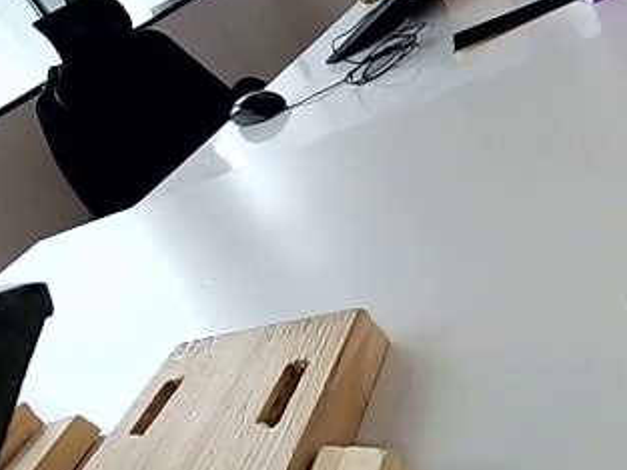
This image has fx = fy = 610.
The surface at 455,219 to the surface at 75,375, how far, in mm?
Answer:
approx 313 millimetres
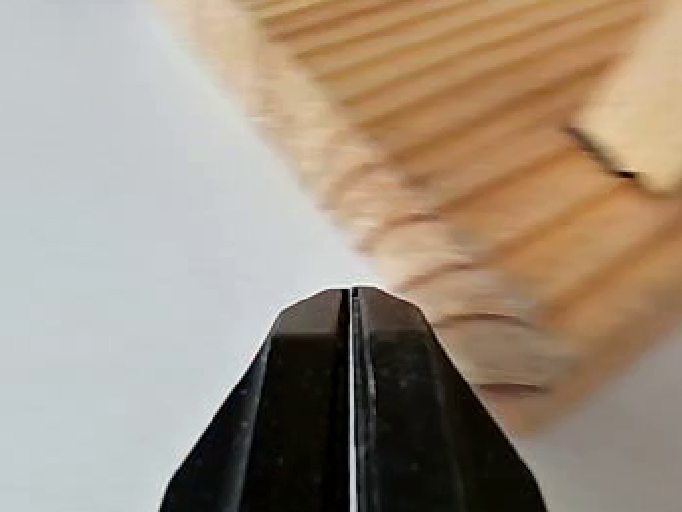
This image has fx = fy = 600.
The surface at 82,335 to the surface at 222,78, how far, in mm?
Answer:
approx 85 millimetres
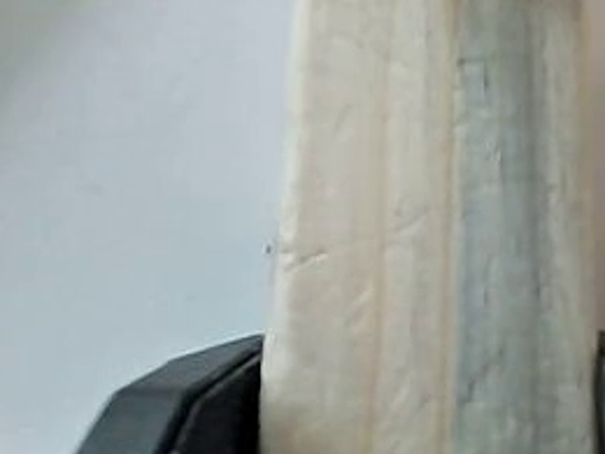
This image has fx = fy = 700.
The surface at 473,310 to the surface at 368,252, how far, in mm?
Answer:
approx 15 millimetres
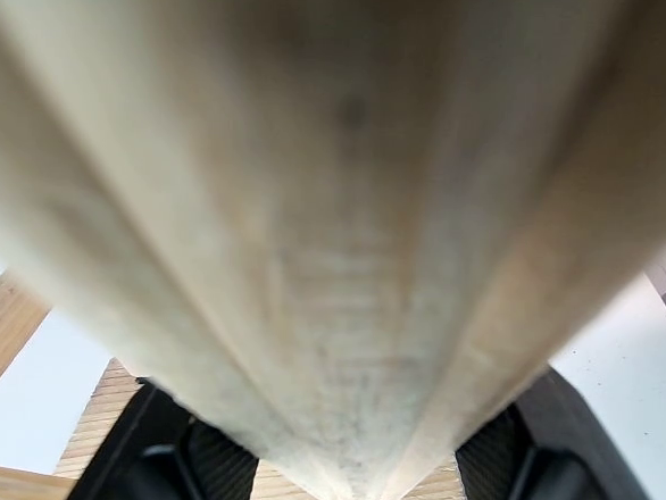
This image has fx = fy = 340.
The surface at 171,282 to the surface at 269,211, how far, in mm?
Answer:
approx 18 millimetres
